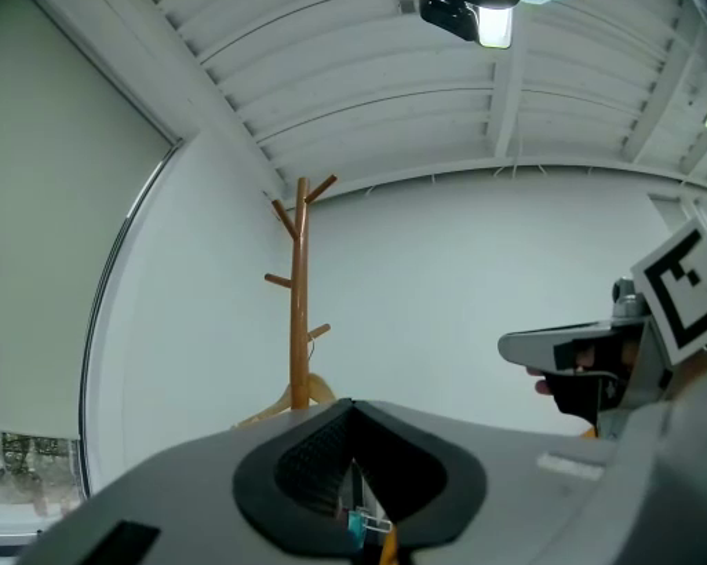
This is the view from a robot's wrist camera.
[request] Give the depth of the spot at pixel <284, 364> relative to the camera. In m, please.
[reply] 1.37 m
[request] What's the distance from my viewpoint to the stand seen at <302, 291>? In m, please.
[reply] 0.38 m
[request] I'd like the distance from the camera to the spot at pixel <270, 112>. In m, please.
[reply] 1.24 m
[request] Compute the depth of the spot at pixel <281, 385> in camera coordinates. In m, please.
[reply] 1.33 m
